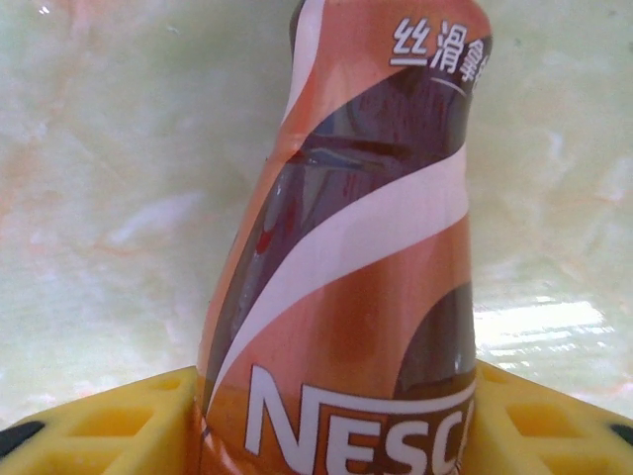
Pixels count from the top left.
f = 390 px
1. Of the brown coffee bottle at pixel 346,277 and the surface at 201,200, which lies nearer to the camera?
Out of the brown coffee bottle at pixel 346,277 and the surface at 201,200, closest to the camera is the brown coffee bottle at pixel 346,277.
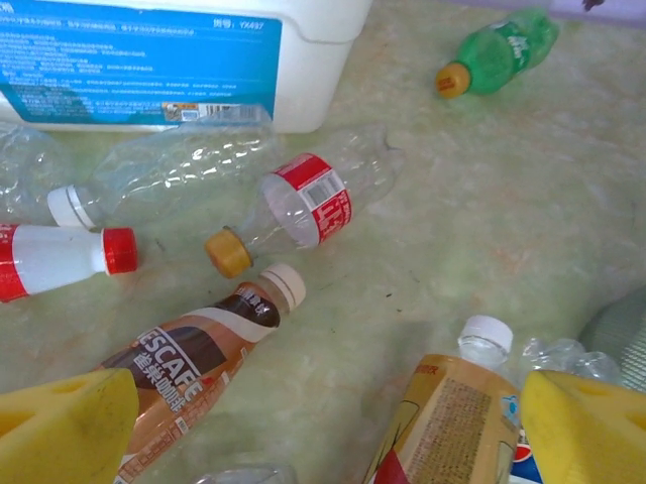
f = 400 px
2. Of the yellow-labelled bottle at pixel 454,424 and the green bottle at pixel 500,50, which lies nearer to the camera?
Out of the yellow-labelled bottle at pixel 454,424 and the green bottle at pixel 500,50, closest to the camera is the yellow-labelled bottle.
